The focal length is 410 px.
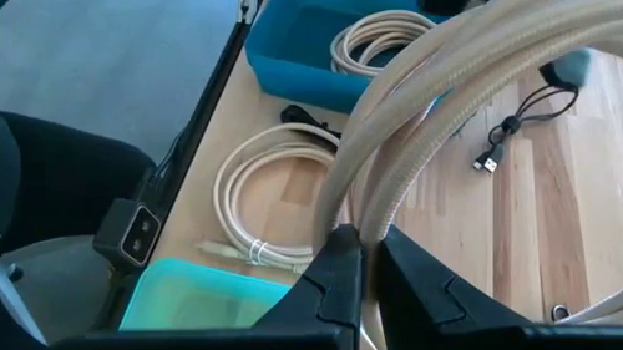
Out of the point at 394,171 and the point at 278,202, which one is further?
the point at 278,202

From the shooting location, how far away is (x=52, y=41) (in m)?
1.657

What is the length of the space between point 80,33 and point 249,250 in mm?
1722

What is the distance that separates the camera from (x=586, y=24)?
0.280 ft

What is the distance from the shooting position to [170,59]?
1587 mm

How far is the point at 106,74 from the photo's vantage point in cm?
155.9

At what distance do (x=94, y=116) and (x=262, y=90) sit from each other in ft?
3.987

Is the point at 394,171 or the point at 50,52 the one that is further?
the point at 50,52

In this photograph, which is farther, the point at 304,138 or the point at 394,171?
the point at 304,138

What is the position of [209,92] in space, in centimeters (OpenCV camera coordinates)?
(-11.8, -9.6, 47.6)

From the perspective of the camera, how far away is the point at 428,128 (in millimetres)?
92

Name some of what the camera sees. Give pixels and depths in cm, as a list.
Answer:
- blue tray [300,34]: 51.7 cm

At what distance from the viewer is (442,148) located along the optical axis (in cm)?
43.3

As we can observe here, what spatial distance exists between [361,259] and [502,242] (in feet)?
1.130

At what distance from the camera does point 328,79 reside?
41.0 centimetres

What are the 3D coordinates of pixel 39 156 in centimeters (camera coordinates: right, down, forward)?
(-36.8, -2.5, 56.1)

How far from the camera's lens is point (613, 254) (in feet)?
1.211

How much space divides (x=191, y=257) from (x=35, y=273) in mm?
1050
